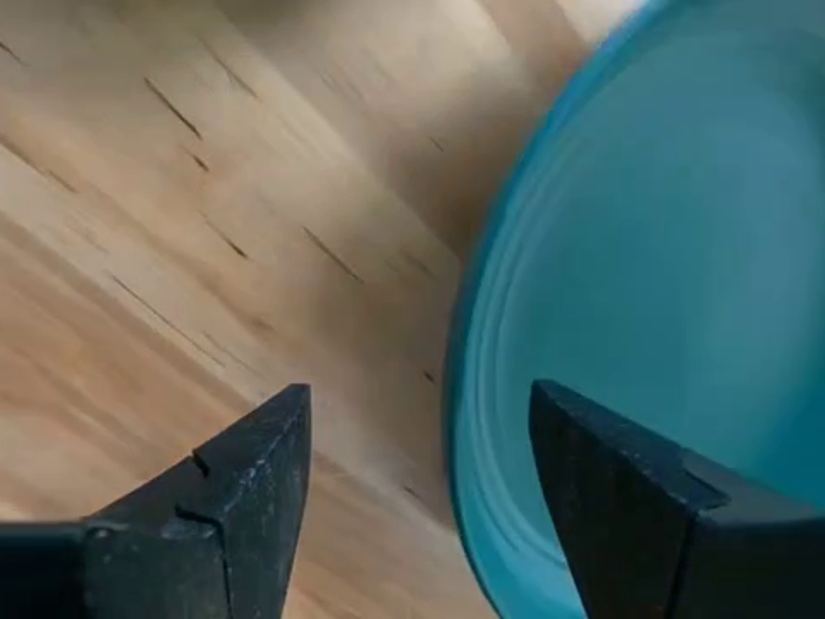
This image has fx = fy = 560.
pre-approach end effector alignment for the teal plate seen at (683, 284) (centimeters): right 8, up 1
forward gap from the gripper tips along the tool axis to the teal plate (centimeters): 5
